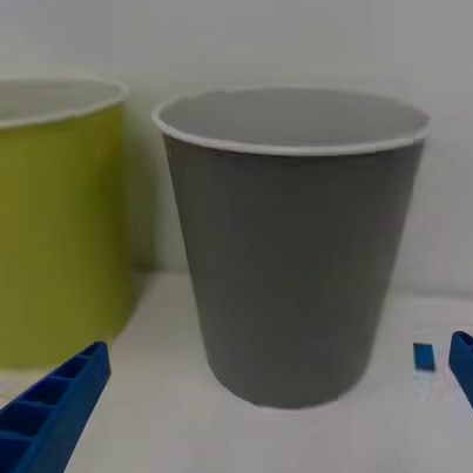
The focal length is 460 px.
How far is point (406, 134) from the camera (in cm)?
35.9
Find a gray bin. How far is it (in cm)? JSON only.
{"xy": [292, 232], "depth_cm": 29.4}
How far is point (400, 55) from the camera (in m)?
0.42
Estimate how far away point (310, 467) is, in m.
0.34
